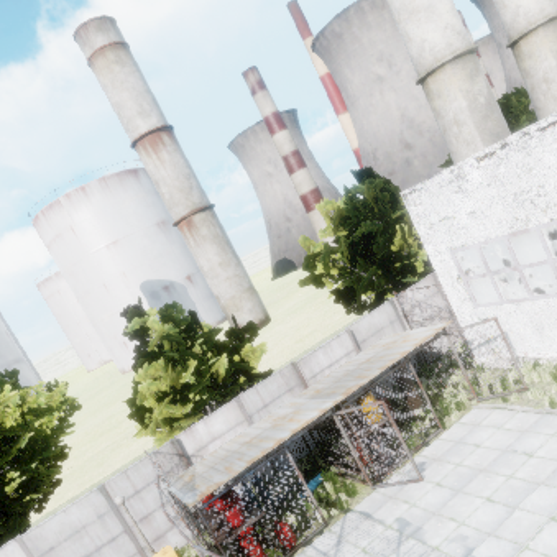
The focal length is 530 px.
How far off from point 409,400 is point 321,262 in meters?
8.90

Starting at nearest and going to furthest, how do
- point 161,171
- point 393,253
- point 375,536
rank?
1. point 375,536
2. point 393,253
3. point 161,171

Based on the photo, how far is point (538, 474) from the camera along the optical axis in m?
12.9

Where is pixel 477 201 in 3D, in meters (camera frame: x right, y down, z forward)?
(6.86, -2.54, 17.98)

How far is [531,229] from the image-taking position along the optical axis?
1663 centimetres

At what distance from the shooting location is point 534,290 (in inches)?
907

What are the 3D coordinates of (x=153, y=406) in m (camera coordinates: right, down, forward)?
(-4.94, 5.24, 20.95)

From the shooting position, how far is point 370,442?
17264mm

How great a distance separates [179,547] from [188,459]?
3273 millimetres

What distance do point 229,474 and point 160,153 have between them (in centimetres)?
5869

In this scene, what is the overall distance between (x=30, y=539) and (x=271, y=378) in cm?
1013

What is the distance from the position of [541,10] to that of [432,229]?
49.5 feet

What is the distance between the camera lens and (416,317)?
2483 centimetres

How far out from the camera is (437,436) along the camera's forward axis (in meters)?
17.5

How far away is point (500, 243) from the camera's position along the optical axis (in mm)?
22582

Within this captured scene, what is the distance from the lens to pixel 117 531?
59.9 ft

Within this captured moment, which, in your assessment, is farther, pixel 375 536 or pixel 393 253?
pixel 393 253

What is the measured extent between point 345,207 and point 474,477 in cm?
1646

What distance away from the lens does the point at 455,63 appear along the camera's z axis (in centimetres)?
2419

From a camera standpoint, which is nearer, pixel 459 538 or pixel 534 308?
pixel 459 538

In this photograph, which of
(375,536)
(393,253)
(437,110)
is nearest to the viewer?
(375,536)

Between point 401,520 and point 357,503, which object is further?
point 357,503

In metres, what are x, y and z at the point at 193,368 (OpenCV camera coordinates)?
(-3.31, 3.68, 20.68)
